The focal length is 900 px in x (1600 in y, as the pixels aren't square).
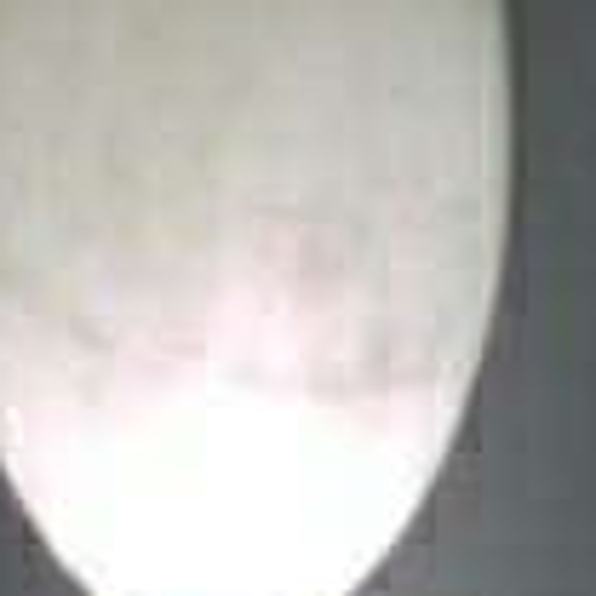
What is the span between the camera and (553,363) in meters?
0.148

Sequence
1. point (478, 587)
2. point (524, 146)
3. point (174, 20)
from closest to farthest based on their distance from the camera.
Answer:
point (174, 20)
point (524, 146)
point (478, 587)

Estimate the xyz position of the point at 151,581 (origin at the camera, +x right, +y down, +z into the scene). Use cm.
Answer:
(-1.3, 1.5, 8.2)

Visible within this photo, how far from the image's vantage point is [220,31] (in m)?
0.070

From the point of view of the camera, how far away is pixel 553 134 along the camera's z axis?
137mm

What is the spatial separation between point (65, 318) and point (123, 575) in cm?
1.6

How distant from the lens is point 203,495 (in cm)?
7.6

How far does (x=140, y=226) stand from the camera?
7.1cm

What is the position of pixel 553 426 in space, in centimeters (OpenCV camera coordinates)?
(4.1, 1.2, 15.1)

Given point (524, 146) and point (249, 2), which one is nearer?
point (249, 2)

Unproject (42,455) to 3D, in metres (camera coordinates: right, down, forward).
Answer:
(-0.023, 0.008, 0.079)

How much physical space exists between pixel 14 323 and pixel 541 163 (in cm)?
8.8

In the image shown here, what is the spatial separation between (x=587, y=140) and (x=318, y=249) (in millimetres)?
78

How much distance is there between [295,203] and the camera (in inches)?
2.79

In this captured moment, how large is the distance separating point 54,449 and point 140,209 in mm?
16

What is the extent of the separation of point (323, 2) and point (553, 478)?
96 millimetres

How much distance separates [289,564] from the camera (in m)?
0.082

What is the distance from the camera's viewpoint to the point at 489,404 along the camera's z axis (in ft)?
0.487

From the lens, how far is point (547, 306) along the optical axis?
0.475 feet

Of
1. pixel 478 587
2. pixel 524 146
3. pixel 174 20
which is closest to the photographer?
pixel 174 20

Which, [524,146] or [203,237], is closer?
[203,237]

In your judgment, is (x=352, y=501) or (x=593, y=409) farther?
(x=593, y=409)
